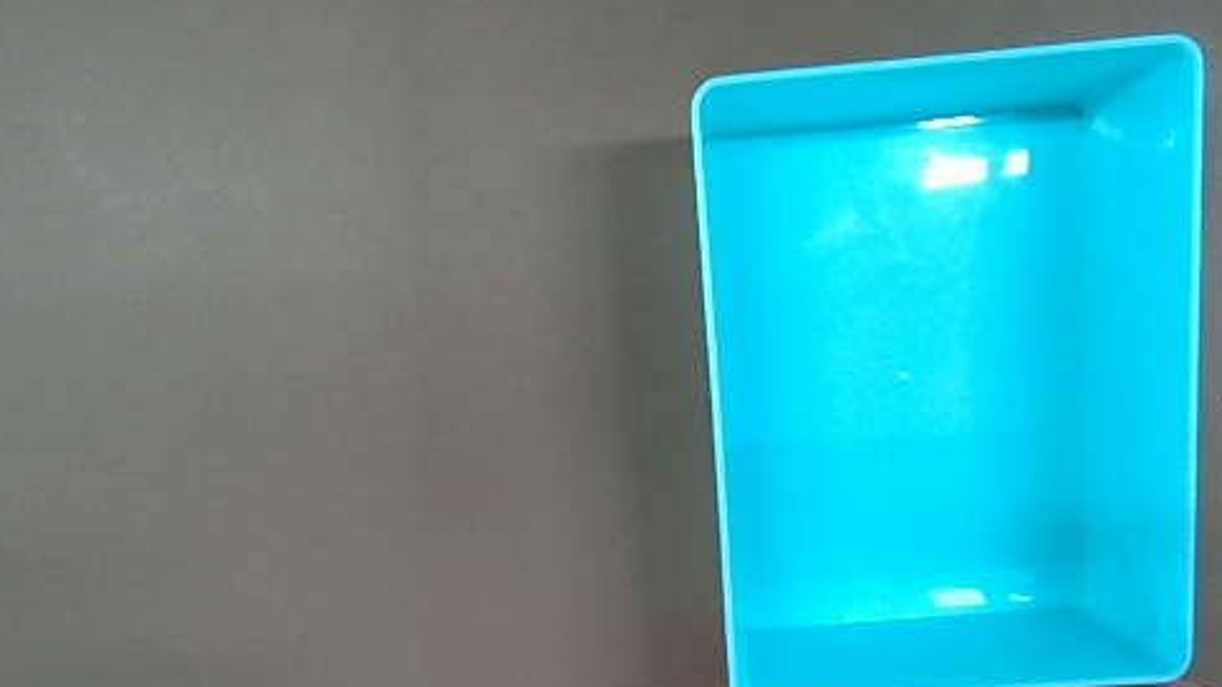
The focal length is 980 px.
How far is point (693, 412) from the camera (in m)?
0.589
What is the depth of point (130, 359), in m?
0.594
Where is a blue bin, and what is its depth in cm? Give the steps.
Location: (953, 238)
Endpoints: (713, 390), (1194, 358)
Size in the image = √((1194 - 713)² + (390 - 358)²) = 482 px
Real size ≈ 25.2 cm
Depth = focal length × real size / size in the image = 980 × 25.2 / 482 = 51.2 cm
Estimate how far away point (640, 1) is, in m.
0.551
